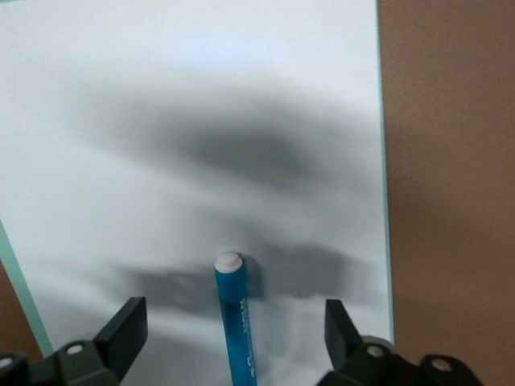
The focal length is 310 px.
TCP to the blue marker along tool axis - 7 mm
